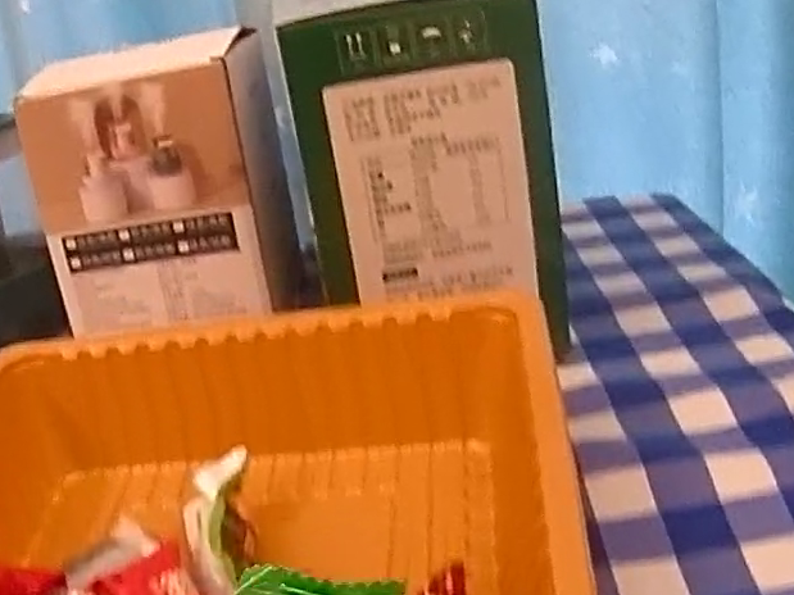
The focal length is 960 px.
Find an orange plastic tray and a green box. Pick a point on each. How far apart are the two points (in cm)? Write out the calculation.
Orange plastic tray: pixel (409, 437), depth ~ 45.2 cm
Green box: pixel (416, 85), depth ~ 43.8 cm
Offset in the image plane ~ 16.8 cm
Depth offset = 45.2 - 43.8 = 1.4 cm
Total distance = sqrt(offset in the image plane**2 + depth offset**2) = sqrt(16.8**2 + 1.4**2) = 16.9 cm
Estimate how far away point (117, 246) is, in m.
0.570
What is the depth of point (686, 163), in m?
0.718
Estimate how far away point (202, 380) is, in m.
0.458
